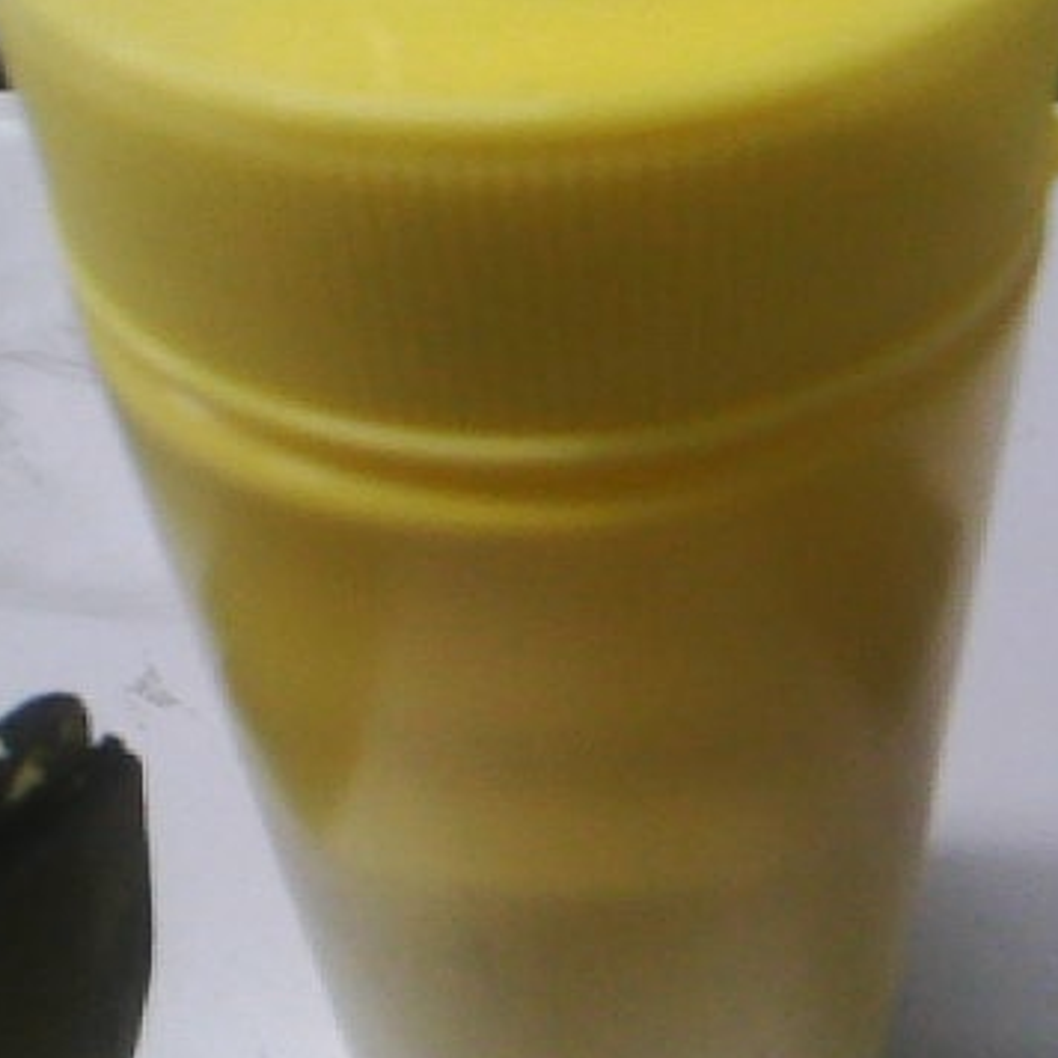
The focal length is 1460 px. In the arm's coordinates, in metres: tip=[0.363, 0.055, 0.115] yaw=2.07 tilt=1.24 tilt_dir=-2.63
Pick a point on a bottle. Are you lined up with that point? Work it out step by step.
Bottle: at (569, 423)
Going straight down, the gripper lands at: (622, 789)
Error right in the picture: about 0.000 m
Error up in the picture: about -0.011 m (as if seen from straight overhead; perspective puts the point's pixel above the landing spot)
Picture right, in the arm's axes = (cos(yaw), sin(yaw)) = (cos(2.07), sin(2.07)) = (-0.479, 0.878)
Picture up, in the arm's axes = (-sin(yaw), cos(yaw)) = (-0.878, -0.479)
Move = error right * picture right + error up * picture up = 0.000 * (-0.479, 0.878) + (-0.011) * (-0.878, -0.479) = (0.010, 0.005) m
Goal = tip + move = (0.363, 0.055) + (0.010, 0.005) = (0.373, 0.060) m
Distance to move = sqrt(0.010^2 + 0.005^2) = 0.011 m
Lined up (within 0.02 m)? 0.011 < 0.02, so yes
